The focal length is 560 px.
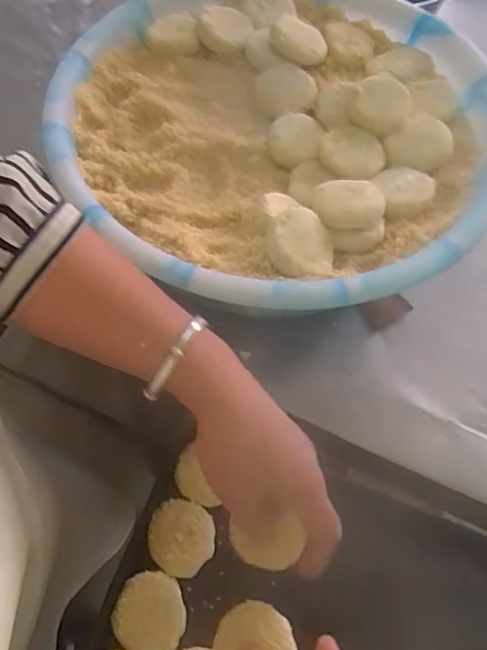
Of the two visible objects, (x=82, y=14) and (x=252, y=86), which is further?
(x=82, y=14)

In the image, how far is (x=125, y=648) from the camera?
0.431 m

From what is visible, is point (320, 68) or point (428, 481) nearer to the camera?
point (428, 481)

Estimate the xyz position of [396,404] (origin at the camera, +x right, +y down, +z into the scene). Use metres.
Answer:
(0.136, 0.071, 0.522)

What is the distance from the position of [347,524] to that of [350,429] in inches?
3.41

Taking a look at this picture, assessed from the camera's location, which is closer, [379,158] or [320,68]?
[379,158]

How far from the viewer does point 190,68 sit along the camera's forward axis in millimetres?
553

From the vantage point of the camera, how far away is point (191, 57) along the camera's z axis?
21.93 inches

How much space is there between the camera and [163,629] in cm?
44.1

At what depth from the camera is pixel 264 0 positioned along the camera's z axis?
0.596 m

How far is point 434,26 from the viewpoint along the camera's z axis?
56.8 cm

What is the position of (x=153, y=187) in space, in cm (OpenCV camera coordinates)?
(-8.0, -12.2, 48.2)

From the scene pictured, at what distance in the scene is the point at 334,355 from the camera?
1.764 ft

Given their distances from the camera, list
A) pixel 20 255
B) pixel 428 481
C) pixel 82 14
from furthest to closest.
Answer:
pixel 82 14 → pixel 428 481 → pixel 20 255

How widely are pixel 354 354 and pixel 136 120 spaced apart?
0.303 meters

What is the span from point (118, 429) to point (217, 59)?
780 millimetres

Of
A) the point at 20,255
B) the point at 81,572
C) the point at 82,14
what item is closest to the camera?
the point at 20,255

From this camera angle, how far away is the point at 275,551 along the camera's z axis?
1.325 ft

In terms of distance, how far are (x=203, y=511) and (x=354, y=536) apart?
0.460ft

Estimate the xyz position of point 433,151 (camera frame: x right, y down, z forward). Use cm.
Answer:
(16.8, -15.5, 50.8)

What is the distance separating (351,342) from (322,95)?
0.776ft

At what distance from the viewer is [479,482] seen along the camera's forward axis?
1.610ft

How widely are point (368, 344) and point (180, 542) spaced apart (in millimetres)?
248
